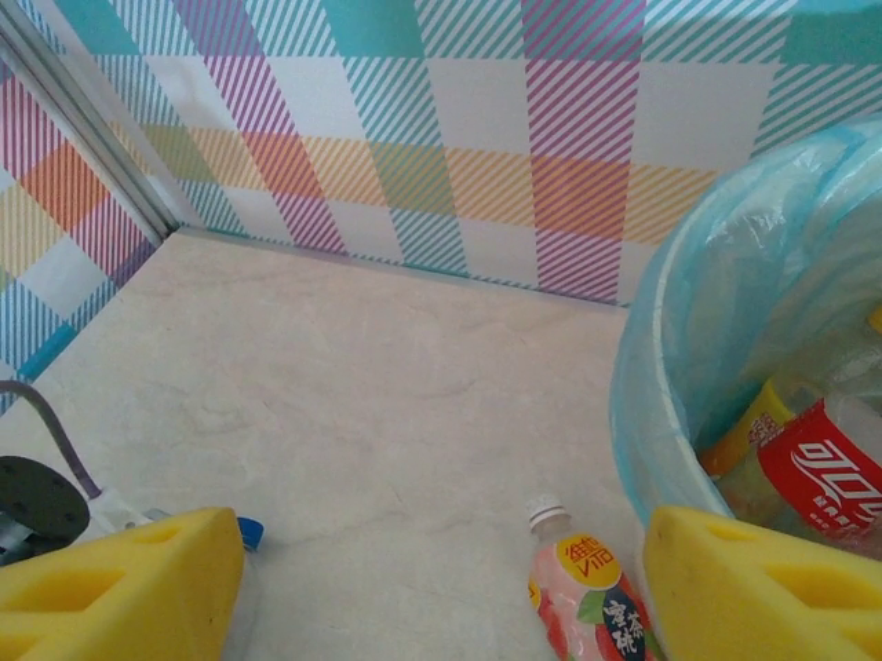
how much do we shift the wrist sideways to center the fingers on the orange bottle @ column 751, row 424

The lateral move that lines the hand up with the orange bottle @ column 751, row 424 is 206 millimetres to the right.

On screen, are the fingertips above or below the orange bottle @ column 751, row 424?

In the camera image, the fingertips are below the orange bottle @ column 751, row 424.

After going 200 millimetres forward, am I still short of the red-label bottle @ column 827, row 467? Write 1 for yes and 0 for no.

0

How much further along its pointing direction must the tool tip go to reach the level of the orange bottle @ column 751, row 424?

The gripper's remaining advance to be level with the orange bottle @ column 751, row 424 is 223 millimetres.

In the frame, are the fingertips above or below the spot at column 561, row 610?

In the frame, the fingertips are above the spot at column 561, row 610.

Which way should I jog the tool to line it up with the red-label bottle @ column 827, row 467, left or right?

Relative to the gripper, the red-label bottle @ column 827, row 467 is on the right.

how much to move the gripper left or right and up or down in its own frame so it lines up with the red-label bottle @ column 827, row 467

The sideways and vertical offset from the gripper's axis to the red-label bottle @ column 827, row 467 is 193 millimetres to the right and 105 millimetres down.

